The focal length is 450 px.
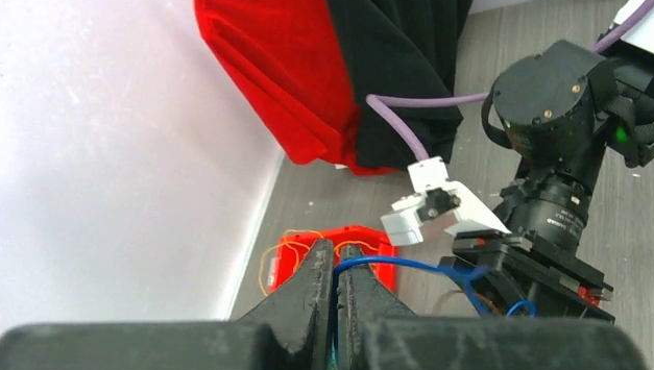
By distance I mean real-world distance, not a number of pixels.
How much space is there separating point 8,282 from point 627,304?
727mm

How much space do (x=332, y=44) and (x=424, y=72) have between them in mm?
231

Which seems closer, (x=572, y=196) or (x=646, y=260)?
(x=572, y=196)

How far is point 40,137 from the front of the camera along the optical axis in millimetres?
595

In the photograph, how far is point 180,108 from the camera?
0.769 meters

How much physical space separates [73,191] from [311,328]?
64.9cm

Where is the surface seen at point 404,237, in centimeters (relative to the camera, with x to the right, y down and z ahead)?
(5.1, 3.4, 29.6)

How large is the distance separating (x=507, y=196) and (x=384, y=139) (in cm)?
32.3

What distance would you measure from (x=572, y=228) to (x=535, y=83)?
0.337 feet

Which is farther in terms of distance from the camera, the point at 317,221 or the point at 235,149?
the point at 235,149

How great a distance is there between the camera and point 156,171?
0.727 m

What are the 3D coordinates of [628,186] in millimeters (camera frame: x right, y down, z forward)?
(374, 1, 543)

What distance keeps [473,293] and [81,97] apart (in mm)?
585

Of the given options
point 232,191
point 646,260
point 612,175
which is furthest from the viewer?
point 232,191

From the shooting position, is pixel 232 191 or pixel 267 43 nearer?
pixel 267 43

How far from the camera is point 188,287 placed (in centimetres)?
76.2

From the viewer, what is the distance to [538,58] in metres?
0.286

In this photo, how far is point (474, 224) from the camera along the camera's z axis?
0.972 feet

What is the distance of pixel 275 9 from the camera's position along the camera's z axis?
23.06 inches

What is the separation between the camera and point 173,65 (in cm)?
76.1

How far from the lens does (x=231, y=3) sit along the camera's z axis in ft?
1.737

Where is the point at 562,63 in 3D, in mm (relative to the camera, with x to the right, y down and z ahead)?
(146, -75, 274)

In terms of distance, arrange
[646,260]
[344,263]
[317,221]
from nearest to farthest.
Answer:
[344,263] → [646,260] → [317,221]
